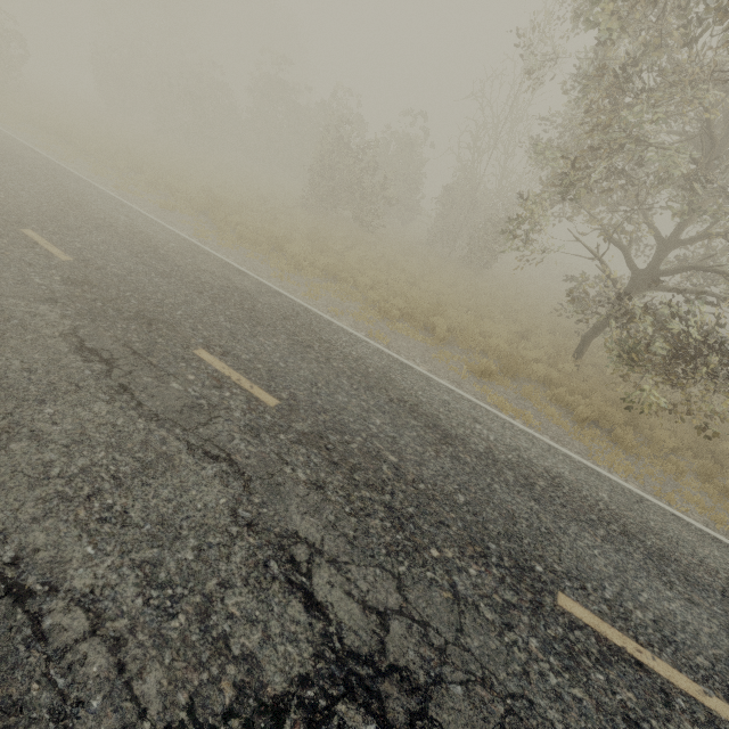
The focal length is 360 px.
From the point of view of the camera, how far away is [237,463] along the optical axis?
4.13 m

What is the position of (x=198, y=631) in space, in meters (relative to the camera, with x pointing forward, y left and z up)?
(2.76, 1.25, -2.02)

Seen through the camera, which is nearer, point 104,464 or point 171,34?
point 104,464

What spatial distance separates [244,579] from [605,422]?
29.0 ft

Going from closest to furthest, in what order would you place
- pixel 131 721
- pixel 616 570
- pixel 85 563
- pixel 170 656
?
pixel 131 721
pixel 170 656
pixel 85 563
pixel 616 570

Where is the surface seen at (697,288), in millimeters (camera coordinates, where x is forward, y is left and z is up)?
(9938, -9083, 2065)

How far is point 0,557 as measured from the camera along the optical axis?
9.08ft

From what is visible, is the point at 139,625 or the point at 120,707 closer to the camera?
the point at 120,707

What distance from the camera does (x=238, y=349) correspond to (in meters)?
6.08

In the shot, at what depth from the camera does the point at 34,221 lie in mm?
7617

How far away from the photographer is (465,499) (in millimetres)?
4820

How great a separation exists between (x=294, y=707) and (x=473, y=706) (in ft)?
4.68

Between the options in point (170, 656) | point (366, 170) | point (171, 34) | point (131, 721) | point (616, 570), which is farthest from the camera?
point (171, 34)

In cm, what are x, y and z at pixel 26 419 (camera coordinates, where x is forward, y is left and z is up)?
(377, 349, -57)

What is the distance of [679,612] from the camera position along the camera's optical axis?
4.39m

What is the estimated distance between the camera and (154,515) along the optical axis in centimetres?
337

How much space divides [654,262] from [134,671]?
13.3m

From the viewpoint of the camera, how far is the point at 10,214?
7516mm

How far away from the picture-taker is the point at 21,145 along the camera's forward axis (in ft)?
41.0

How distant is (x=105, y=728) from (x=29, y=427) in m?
2.83

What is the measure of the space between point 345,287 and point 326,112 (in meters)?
21.3

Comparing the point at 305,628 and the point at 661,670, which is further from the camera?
the point at 661,670
